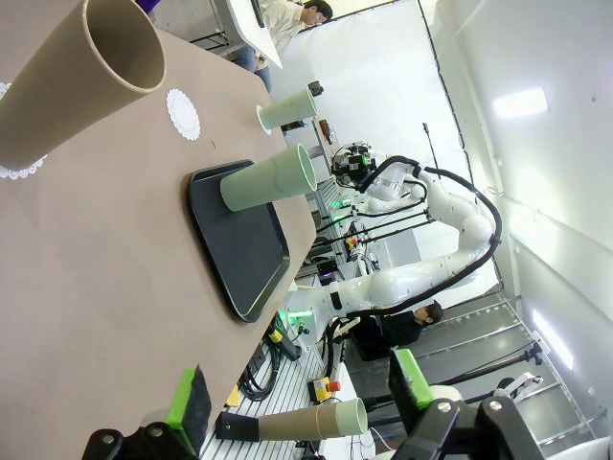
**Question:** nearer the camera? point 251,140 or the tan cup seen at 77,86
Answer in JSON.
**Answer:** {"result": "tan cup seen at 77,86"}

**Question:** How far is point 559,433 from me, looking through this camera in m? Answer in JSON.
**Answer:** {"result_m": 2.09}

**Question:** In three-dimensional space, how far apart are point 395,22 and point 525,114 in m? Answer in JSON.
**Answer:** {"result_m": 1.56}

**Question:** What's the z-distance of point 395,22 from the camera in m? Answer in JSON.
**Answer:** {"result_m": 2.95}

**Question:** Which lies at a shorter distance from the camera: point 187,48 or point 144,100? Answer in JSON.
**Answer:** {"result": "point 144,100"}

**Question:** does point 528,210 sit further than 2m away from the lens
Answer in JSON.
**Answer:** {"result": true}

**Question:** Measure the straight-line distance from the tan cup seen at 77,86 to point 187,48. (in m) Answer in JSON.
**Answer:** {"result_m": 0.55}

